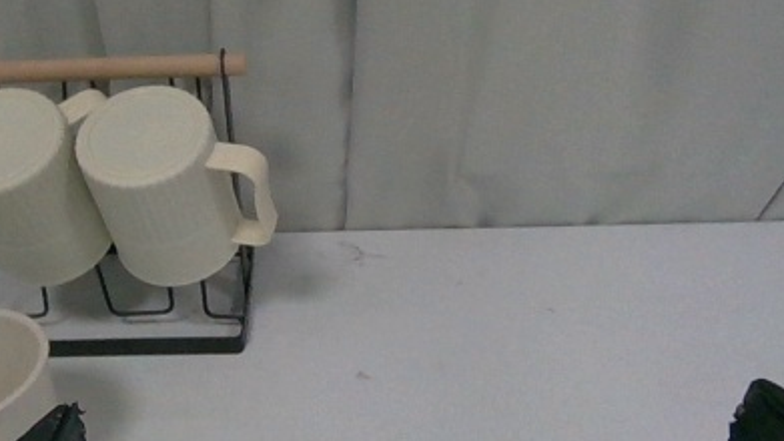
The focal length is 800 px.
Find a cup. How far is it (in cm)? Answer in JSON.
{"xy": [157, 165], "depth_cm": 41.5}
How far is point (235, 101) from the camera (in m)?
0.56
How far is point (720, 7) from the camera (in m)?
0.51
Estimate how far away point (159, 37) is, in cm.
52.3
